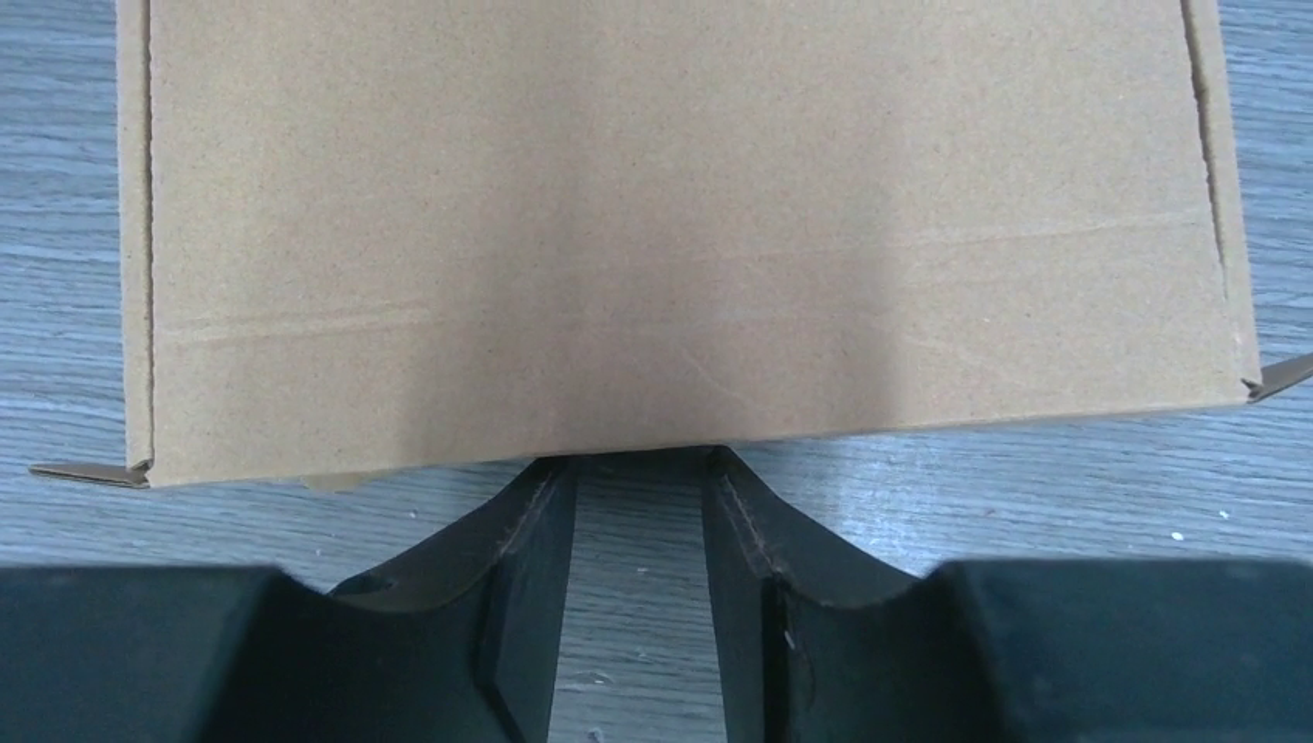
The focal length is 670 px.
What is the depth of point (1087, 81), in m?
0.123
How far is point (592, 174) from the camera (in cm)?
12.5
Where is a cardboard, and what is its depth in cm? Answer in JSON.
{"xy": [562, 225], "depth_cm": 12.4}
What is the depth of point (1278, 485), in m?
0.151
